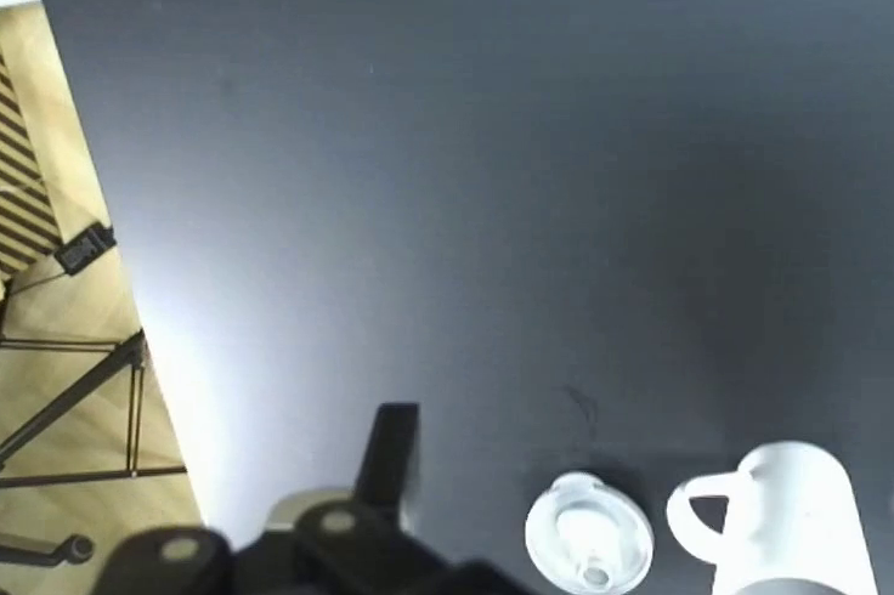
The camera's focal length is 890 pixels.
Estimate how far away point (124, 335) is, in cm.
168.6
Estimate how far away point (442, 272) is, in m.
0.56
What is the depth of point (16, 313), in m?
1.74
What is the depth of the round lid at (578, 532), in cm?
60.9
